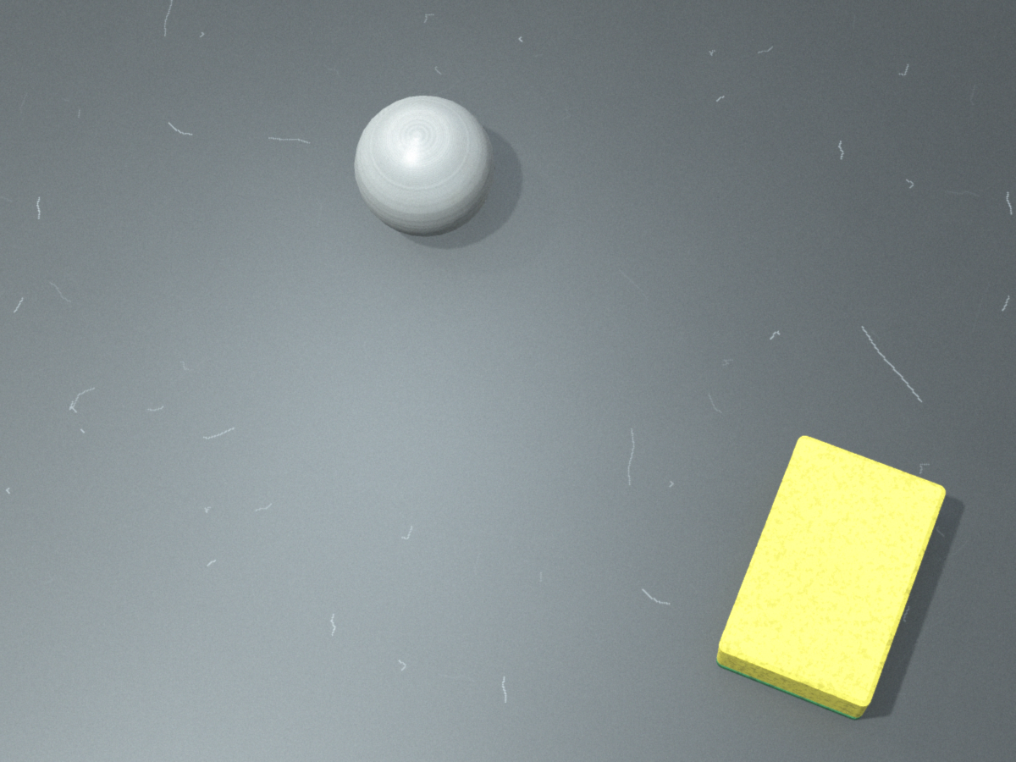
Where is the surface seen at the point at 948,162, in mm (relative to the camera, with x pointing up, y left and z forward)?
(106, -214, 955)

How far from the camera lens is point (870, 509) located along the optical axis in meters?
0.861

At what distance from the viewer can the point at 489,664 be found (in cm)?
88.7

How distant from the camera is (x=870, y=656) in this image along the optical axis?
0.840 meters

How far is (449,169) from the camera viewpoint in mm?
904

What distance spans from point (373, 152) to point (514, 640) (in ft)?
0.765

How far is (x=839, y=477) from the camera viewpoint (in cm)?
86.7

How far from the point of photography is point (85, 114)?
0.993 metres

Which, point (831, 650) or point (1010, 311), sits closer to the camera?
point (831, 650)

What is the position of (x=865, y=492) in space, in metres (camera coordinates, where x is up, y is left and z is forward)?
(-0.049, -0.157, 0.864)

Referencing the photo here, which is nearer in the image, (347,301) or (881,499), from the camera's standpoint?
(881,499)

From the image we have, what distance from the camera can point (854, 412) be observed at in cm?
91.6

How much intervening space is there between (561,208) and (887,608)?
10.02 inches

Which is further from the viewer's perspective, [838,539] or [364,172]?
[364,172]

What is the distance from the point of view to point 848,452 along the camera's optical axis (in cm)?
87.1

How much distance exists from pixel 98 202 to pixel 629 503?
305 mm

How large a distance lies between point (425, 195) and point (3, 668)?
29.1cm
